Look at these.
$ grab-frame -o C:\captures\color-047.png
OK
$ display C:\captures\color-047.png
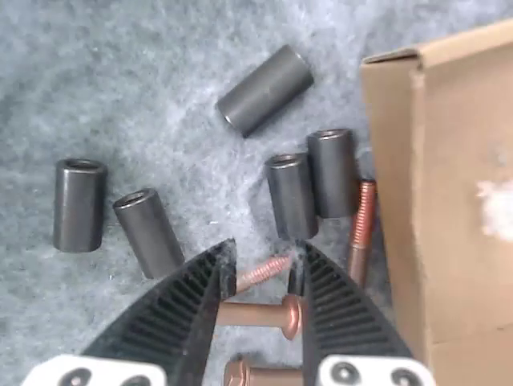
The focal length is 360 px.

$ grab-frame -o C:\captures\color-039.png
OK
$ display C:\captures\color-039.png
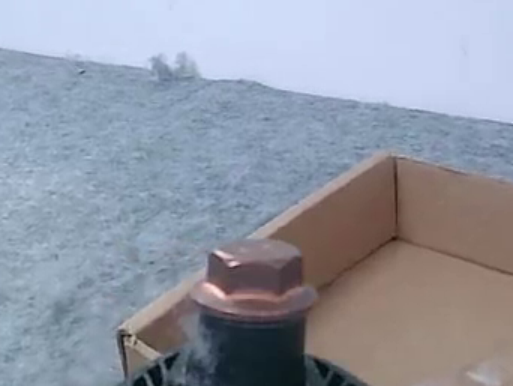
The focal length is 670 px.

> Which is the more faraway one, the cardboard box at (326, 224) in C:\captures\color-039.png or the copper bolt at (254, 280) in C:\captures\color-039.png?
The cardboard box.
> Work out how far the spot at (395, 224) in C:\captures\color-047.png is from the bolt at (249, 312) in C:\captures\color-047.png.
7 cm.
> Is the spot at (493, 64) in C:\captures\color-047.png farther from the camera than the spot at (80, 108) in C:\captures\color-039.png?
No.
